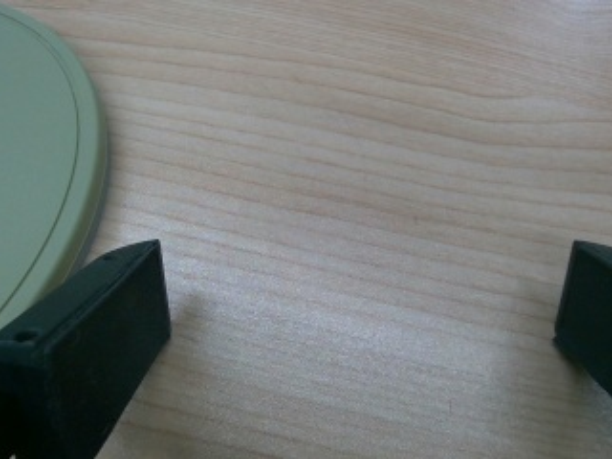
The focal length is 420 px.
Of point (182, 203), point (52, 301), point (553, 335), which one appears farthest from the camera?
point (182, 203)

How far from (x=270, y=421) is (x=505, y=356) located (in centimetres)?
5.3

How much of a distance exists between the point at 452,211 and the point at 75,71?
0.12 metres

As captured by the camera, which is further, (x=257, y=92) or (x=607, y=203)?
(x=257, y=92)

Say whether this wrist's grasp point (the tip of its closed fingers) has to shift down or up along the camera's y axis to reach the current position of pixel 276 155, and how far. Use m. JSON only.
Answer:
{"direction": "up", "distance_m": 0.027}

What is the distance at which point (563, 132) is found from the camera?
11.7cm

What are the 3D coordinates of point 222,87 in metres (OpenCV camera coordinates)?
(-0.026, -0.045, 0.131)

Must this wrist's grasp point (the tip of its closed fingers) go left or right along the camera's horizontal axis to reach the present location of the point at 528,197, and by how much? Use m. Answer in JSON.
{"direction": "right", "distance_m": 0.045}

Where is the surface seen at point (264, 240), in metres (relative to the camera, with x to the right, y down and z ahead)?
(-0.010, 0.003, 0.106)

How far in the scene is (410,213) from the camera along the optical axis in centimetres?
10.8

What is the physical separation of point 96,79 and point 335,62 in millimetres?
77

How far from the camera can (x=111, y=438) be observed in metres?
0.09

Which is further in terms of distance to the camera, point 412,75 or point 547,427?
point 412,75

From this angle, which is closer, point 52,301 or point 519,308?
point 52,301

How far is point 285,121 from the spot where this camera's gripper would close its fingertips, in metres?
0.04

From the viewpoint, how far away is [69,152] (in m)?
0.11

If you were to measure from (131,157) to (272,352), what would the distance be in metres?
0.07

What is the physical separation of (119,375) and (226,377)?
2.7 centimetres

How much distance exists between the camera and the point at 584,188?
0.11 metres

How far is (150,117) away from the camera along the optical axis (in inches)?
5.00

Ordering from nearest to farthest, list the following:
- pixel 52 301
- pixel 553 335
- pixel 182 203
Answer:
pixel 52 301 → pixel 553 335 → pixel 182 203

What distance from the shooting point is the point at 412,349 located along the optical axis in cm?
9.2

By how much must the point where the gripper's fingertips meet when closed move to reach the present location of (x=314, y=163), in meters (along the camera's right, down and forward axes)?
(-0.012, -0.025, 0.005)

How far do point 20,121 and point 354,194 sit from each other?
0.306 ft

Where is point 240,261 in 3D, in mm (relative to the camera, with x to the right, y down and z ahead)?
(-16, 8, 104)

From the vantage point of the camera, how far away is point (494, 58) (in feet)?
0.43

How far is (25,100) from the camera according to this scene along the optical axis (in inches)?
4.72
